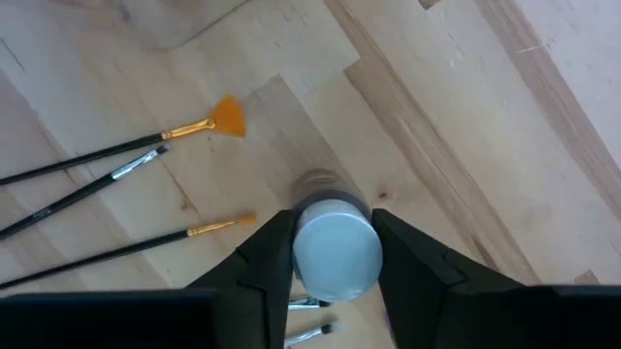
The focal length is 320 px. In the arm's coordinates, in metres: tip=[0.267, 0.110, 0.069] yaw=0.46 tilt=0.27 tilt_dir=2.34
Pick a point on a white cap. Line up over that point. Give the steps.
White cap: pixel (337, 246)
Spot straight below the gripper: (339, 225)
Gap right in the picture ~ -0.002 m
Gap up in the picture ~ -0.001 m
Picture right, in the arm's axes = (cos(yaw), sin(yaw)) = (cos(0.46), sin(0.46)) = (0.896, 0.444)
Picture up, in the arm's axes = (-sin(yaw), cos(yaw)) = (-0.444, 0.896)
Move = gap right * picture right + gap up * picture up = -0.002 * (0.896, 0.444) + (-0.001) * (-0.444, 0.896) = (-0.001, -0.002) m
Target = tip + move = (0.267, 0.110) + (-0.001, -0.002) = (0.266, 0.108) m
Distance to move = sqrt((-0.001)**2 + (-0.002)**2) = 0.002 m
Lined up before the move (within 0.02 m)? 0.002 < 0.02, so yes
